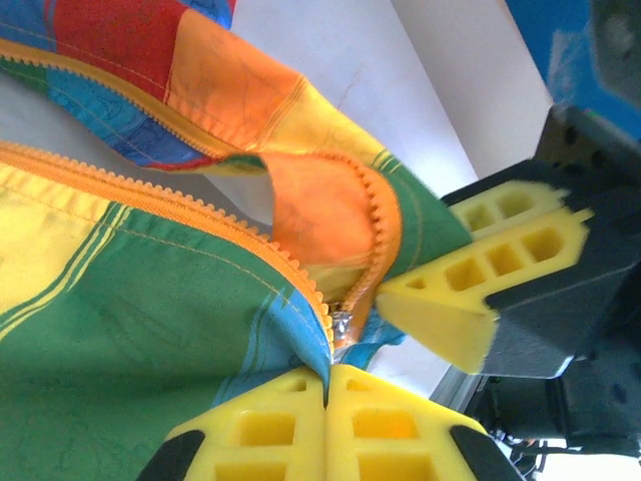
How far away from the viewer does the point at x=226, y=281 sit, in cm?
roughly 8.8 cm

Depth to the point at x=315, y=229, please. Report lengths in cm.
roughly 11.1 cm

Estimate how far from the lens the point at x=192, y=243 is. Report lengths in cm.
roughly 8.8 cm

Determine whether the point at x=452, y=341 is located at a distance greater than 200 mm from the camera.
no

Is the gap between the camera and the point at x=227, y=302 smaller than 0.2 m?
yes

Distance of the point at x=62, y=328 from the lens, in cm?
roughly 9.5 cm

